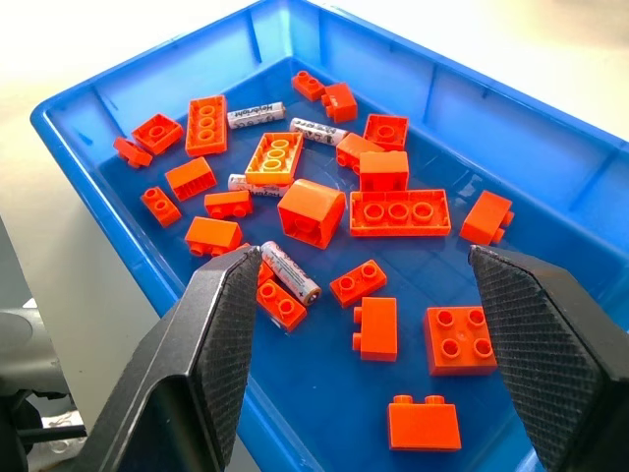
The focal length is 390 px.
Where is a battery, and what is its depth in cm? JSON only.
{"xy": [290, 274], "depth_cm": 20.7}
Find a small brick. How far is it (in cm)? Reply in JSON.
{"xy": [281, 302], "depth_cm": 19.9}
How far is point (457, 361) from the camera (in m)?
0.169
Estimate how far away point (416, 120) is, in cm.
26.1
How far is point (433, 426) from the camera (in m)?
0.155
